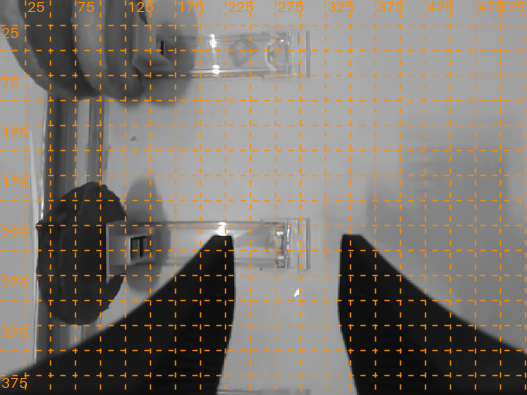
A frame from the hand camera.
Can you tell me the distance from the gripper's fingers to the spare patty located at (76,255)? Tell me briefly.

Estimated at 20 centimeters.

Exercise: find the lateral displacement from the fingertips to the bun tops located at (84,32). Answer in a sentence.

It comes to 12 centimeters left.

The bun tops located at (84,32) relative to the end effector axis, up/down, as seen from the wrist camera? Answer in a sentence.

Jog 5 centimeters up.

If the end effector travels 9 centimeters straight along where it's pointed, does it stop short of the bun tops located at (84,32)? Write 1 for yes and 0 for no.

1

